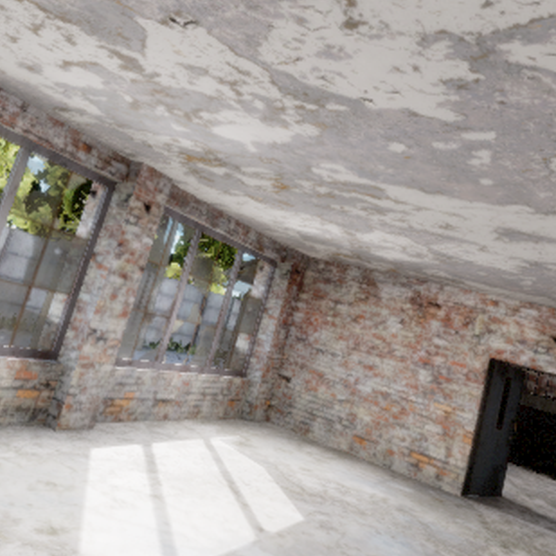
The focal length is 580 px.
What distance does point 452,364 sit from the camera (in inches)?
385

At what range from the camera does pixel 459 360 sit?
9.74 meters

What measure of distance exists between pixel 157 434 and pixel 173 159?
3.69 meters

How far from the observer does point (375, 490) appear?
8163mm

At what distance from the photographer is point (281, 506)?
6.27 meters

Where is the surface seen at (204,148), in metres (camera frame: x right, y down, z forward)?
(-0.71, -1.26, 5.43)

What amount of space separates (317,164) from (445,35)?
2.53 meters

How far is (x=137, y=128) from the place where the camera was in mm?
5375

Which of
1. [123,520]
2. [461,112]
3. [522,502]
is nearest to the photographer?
[461,112]

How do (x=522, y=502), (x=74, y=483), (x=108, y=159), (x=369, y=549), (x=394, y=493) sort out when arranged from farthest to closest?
(x=522, y=502) > (x=394, y=493) > (x=108, y=159) > (x=369, y=549) > (x=74, y=483)

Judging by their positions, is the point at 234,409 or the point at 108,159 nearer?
the point at 108,159

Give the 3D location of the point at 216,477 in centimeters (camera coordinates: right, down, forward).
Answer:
(-67, 217, 662)

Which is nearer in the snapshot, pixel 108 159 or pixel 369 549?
pixel 369 549

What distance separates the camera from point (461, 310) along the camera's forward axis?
388 inches

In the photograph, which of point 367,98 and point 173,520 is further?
point 173,520

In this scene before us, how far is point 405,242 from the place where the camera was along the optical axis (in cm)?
725

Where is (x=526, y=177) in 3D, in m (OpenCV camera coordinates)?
(1.70, -0.70, 3.89)

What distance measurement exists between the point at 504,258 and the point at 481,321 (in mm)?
3318

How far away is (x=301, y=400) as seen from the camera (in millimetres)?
10836

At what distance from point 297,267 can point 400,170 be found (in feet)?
21.5

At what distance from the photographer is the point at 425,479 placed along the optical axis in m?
9.66

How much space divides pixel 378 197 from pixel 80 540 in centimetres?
371

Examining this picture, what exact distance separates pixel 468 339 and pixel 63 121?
714cm
